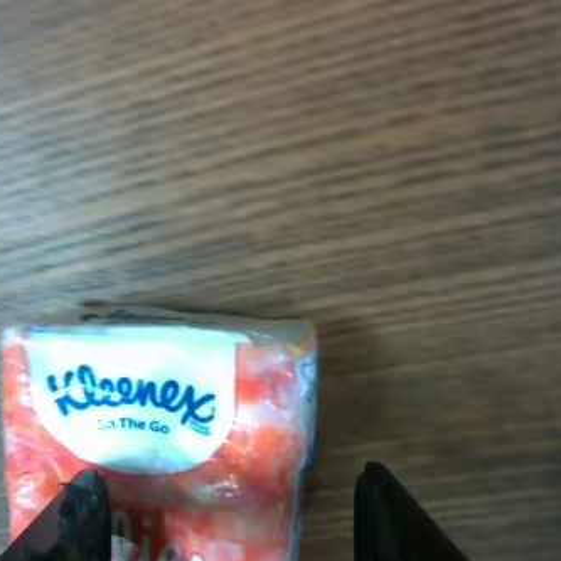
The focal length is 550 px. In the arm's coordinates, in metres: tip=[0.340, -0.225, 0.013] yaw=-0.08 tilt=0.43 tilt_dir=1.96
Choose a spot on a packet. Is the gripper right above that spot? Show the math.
Packet: at (162, 396)
Going straight down, the gripper lands at: (241, 497)
Gap right in the image ≈ -0.012 m
Gap up in the image ≈ 0.019 m
Image right, in the arm's axes = (cos(yaw), sin(yaw)) = (cos(-0.08), sin(-0.08)) = (0.997, -0.080)
Image up, in the arm's axes = (-sin(yaw), cos(yaw)) = (0.080, 0.997)
Move = gap right * image right + gap up * image up = -0.012 * (0.997, -0.080) + 0.019 * (0.080, 0.997) = (-0.010, 0.020) m
New position = tip + move = (0.340, -0.225) + (-0.010, 0.020) = (0.330, -0.205) m
Length of the move = sqrt((-0.010)^2 + 0.020^2) = 0.022 m
Lined up (within 0.02 m)? 0.022 >= 0.02, so no
